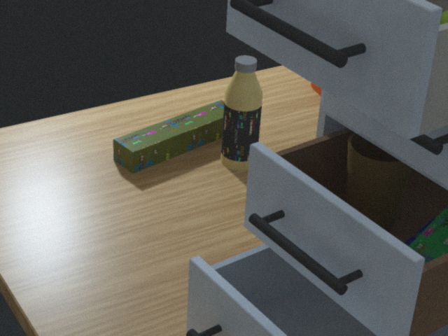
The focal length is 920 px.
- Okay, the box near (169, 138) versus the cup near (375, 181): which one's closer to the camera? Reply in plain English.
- Checking the box near (169, 138) against the cup near (375, 181), the one with less depth is the cup.
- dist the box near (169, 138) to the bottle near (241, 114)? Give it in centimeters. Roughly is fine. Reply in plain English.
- The bottle near (241, 114) lies at a distance from the box near (169, 138) of about 12 cm.
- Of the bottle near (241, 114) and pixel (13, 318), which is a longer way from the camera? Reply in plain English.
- Between pixel (13, 318) and the bottle near (241, 114), the one that lies farther from the camera is pixel (13, 318).
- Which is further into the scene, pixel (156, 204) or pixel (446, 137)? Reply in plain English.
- Of pixel (156, 204) and pixel (446, 137), the more remote from the camera is pixel (156, 204).
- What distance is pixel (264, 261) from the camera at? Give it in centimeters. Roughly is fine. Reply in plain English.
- The camera depth at pixel (264, 261) is 103 cm.
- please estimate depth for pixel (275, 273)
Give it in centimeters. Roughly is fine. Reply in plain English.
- Along the camera's viewing axis, pixel (275, 273) is 105 cm out.
